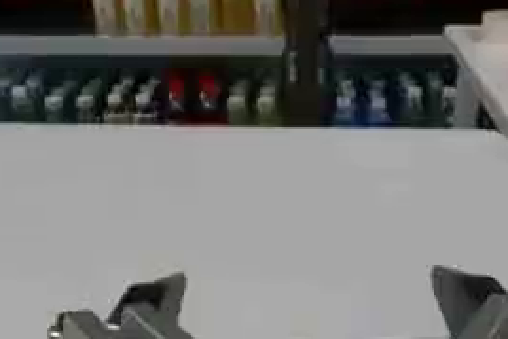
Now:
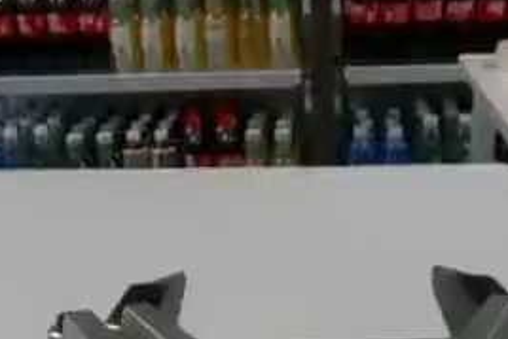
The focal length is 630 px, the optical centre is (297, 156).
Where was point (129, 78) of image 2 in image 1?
[111, 41]
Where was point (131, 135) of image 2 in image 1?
[112, 99]
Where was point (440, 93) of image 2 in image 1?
[424, 66]
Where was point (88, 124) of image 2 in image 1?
[68, 87]
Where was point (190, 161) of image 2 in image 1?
[171, 127]
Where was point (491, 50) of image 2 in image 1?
[478, 21]
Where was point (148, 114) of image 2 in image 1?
[130, 78]
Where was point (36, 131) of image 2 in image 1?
[15, 93]
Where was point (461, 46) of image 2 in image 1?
[447, 17]
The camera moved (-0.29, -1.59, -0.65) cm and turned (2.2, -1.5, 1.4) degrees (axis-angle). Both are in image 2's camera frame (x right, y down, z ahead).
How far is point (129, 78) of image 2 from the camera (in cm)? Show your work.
In image 1: (111, 41)
Lens distortion: small
Corrected for the turn = (111, 41) rotated by (-2.2, 1.5, -1.4) degrees = (127, 71)
Shift in y = 71 − 78 = -7 px, too small to triangulate
Estimated depth ≈ 141.9 cm
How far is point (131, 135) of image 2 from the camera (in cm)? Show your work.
In image 1: (112, 99)
Lens distortion: small
Corrected for the turn = (112, 99) rotated by (-2.2, 1.5, -1.4) degrees = (129, 128)
Shift in y = 128 − 135 = -7 px, too small to triangulate
Estimated depth ≈ 150.7 cm
